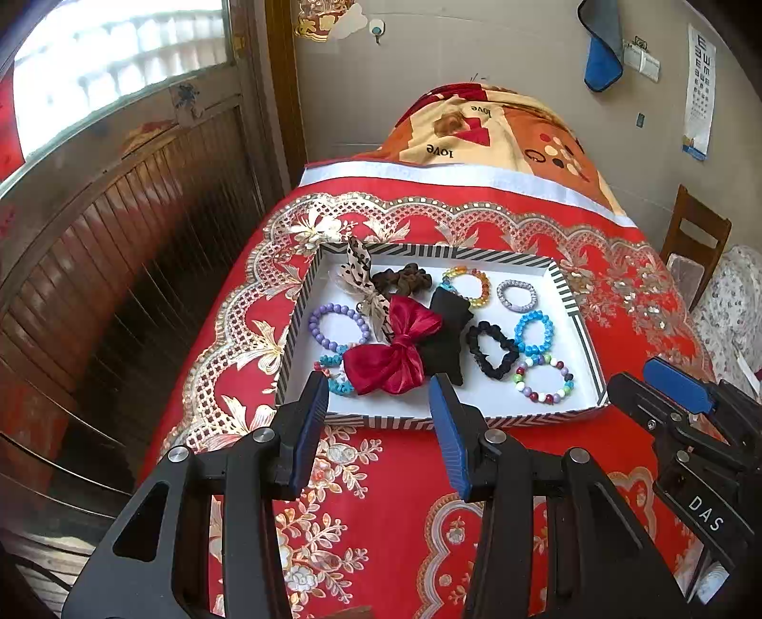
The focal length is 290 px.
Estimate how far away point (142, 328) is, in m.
0.34
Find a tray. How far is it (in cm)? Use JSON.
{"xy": [504, 407], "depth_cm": 26.5}
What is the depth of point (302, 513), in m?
0.20
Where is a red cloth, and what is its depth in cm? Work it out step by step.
Position in the image: (393, 368)
Endpoints: (361, 395), (431, 311)
Size in pixels = sqrt((431 - 361)^2 + (395 - 311)^2) = 109 px
True size: about 10.6 cm
Distance = focal length * true size / size in pixels = 290 * 10.6 / 109 = 28.2 cm
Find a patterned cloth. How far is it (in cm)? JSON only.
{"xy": [379, 532], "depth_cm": 19.6}
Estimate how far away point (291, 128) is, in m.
0.67
